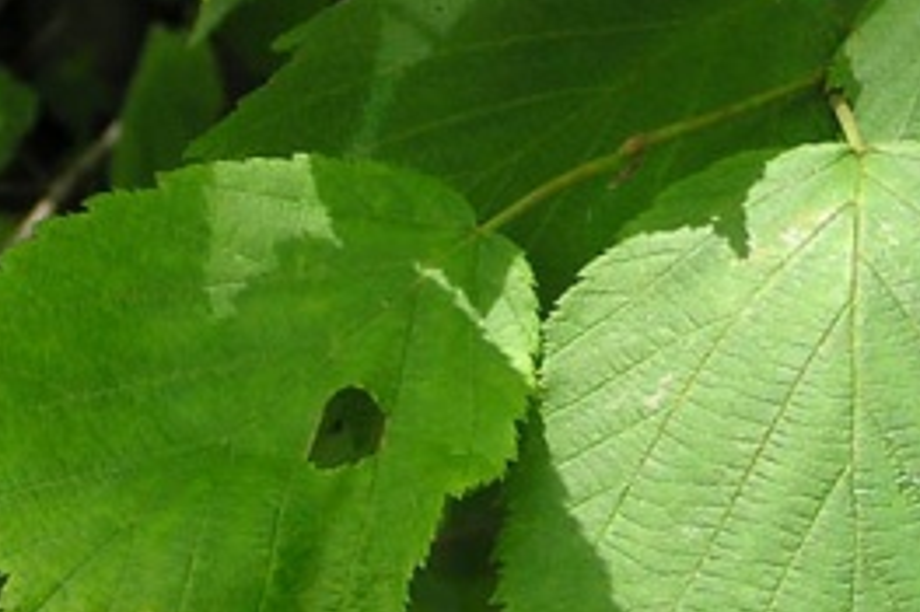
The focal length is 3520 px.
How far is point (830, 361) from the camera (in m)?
0.393
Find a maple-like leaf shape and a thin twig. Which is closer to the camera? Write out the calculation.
Maple-like leaf shape: pixel (872, 480), depth: about 38.8 cm
Thin twig: pixel (641, 148), depth: about 43.0 cm
Depths: 38.8 < 43.0
Closer: maple-like leaf shape
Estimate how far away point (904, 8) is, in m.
0.432
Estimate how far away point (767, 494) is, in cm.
38.8
